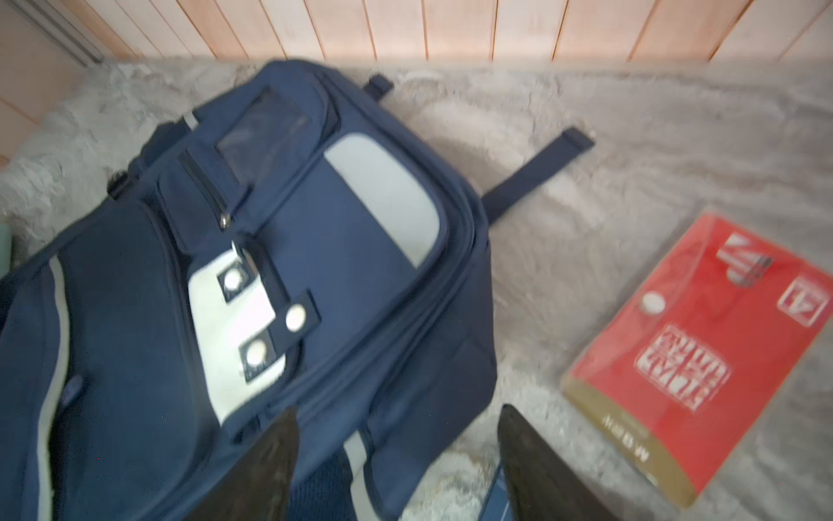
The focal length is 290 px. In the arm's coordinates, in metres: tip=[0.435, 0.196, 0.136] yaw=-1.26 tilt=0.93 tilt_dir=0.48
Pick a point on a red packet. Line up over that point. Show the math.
Red packet: pixel (699, 347)
Spot straight below the gripper: (420, 413)
Error right in the picture: about 0.165 m
Error up in the picture: about 0.031 m
Picture right, in the arm's axes = (cos(yaw), sin(yaw)) = (cos(-1.26), sin(-1.26)) = (0.306, -0.952)
Picture up, in the arm's axes = (-sin(yaw), cos(yaw)) = (0.952, 0.306)
Move = error right * picture right + error up * picture up = 0.165 * (0.306, -0.952) + 0.031 * (0.952, 0.306) = (0.080, -0.148) m
New position = tip + move = (0.435, 0.196) + (0.080, -0.148) = (0.515, 0.048) m
Length of the move = sqrt(0.080^2 + (-0.148)^2) = 0.168 m
Lined up before the move (within 0.02 m)? 0.168 >= 0.02, so no
